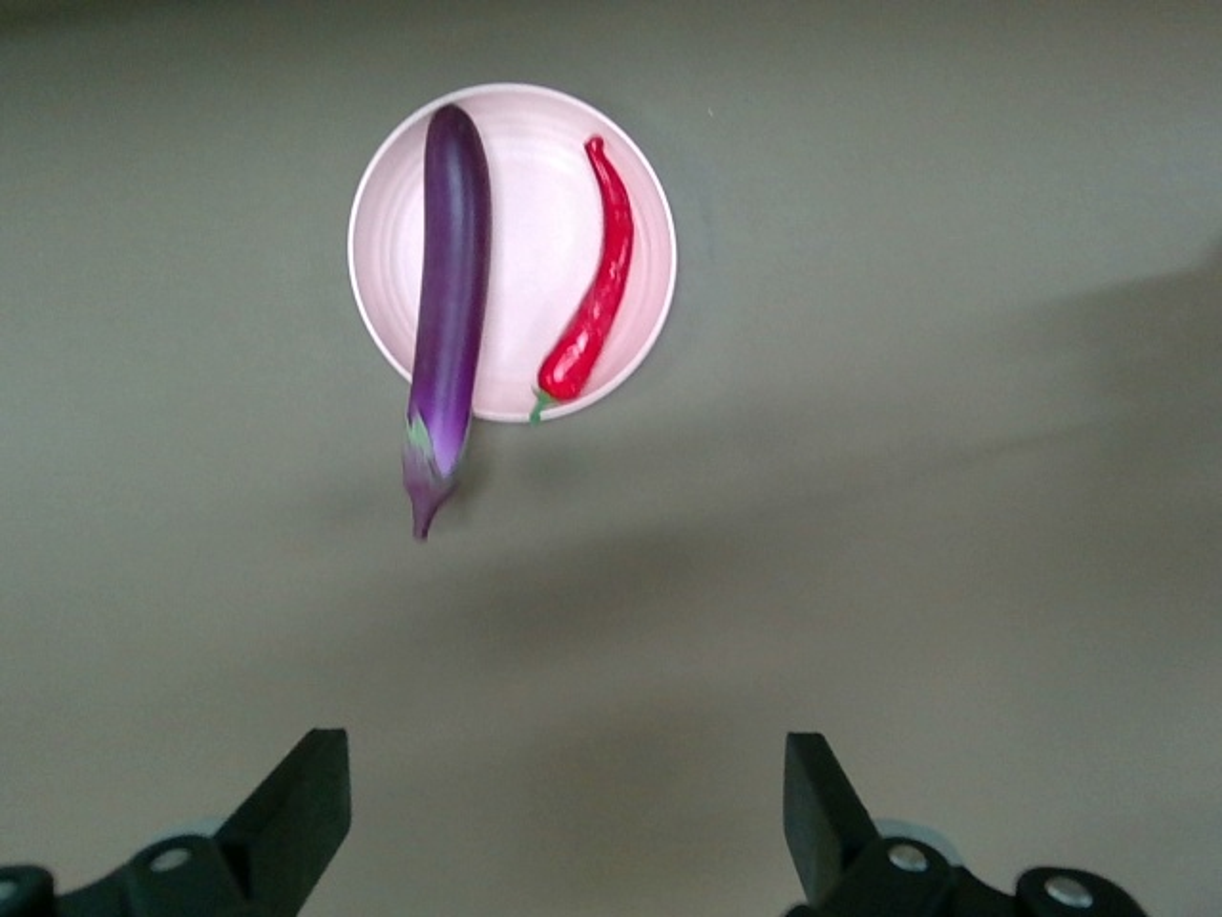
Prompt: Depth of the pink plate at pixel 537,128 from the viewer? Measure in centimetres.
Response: about 45.2 centimetres

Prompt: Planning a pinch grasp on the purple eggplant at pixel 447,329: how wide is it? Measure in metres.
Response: about 0.036 metres

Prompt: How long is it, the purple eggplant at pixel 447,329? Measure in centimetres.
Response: about 23.3 centimetres

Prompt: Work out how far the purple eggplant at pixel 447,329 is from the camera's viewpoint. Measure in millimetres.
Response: about 429 millimetres

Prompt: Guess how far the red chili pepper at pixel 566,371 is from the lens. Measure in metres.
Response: about 0.456 metres

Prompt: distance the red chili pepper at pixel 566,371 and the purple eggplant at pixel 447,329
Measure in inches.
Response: about 3.0 inches

